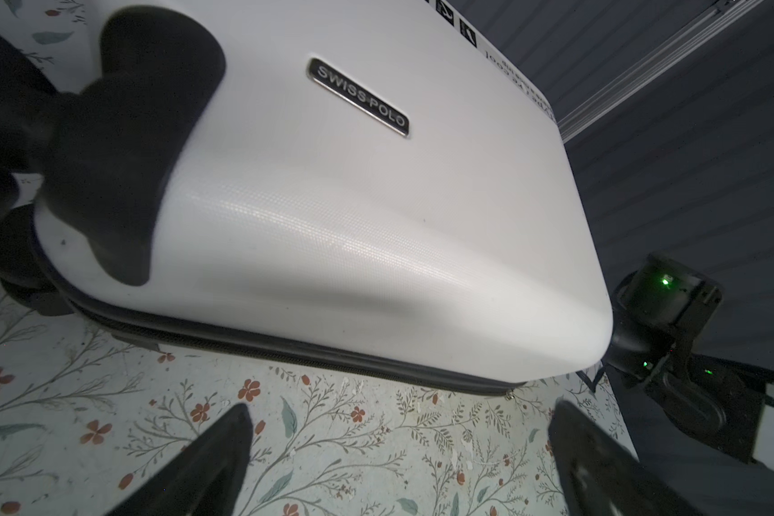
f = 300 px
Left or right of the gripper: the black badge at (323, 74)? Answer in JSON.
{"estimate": "left"}
